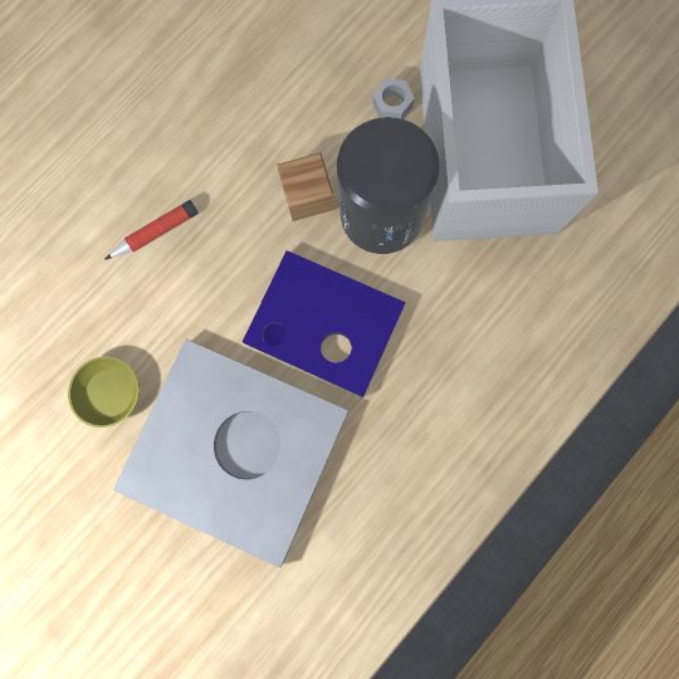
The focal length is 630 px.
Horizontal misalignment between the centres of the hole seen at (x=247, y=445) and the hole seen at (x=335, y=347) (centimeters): 10.8
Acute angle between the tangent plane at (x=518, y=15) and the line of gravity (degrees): 0
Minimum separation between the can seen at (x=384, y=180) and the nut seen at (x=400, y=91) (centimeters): 5.2
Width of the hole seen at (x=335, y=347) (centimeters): 2.6
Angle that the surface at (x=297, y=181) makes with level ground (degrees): 0
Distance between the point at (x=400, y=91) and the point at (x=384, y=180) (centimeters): 16.2
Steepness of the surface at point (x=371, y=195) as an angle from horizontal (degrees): 1
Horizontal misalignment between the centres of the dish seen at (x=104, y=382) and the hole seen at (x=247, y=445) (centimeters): 12.7
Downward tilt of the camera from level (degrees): 81
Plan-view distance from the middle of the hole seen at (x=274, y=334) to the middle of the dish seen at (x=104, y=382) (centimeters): 14.8
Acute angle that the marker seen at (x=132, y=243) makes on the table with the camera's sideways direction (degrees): 32
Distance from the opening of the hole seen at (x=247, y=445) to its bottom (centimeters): 1.0
